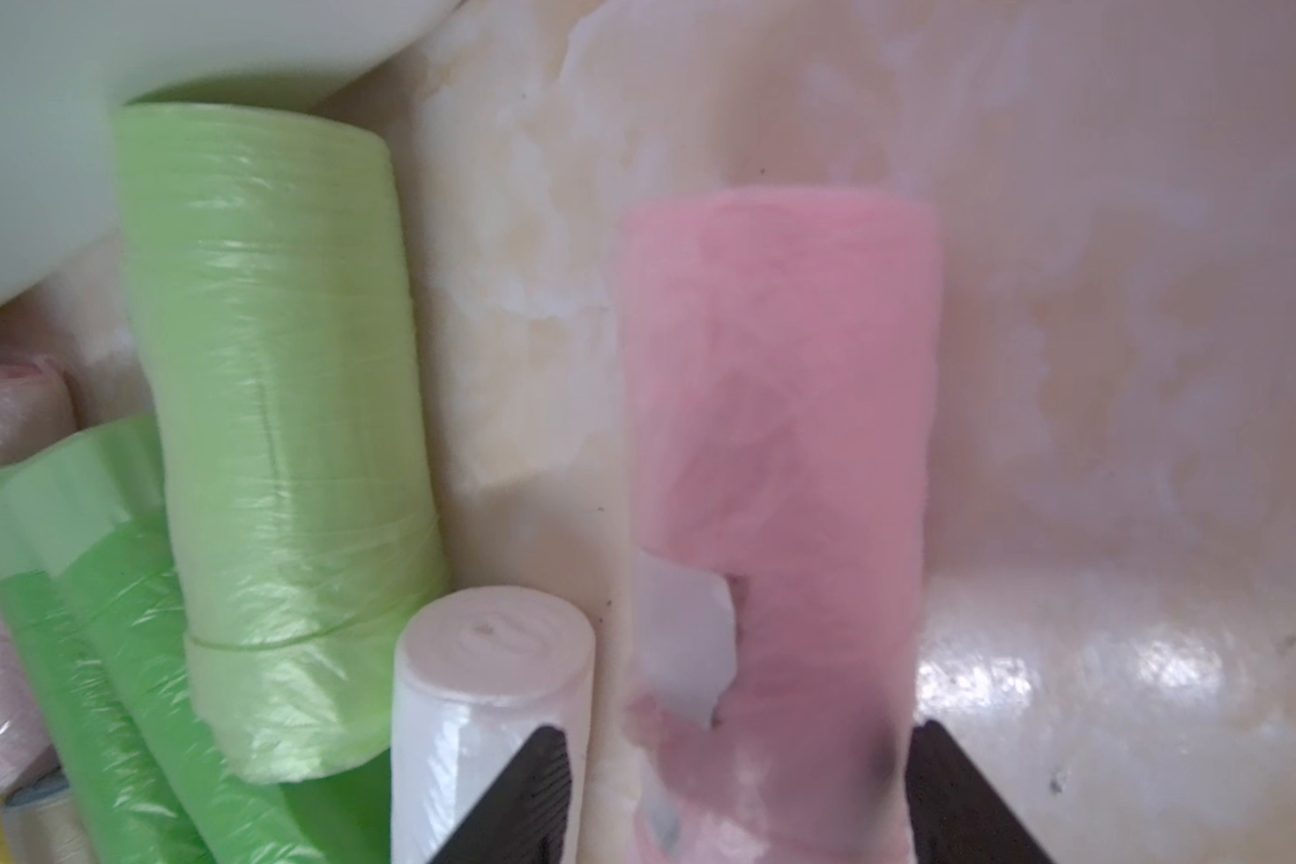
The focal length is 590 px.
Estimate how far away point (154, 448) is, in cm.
16.1
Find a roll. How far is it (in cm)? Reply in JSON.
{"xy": [267, 285], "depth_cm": 11.7}
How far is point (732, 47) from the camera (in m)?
0.118
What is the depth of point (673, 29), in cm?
12.2
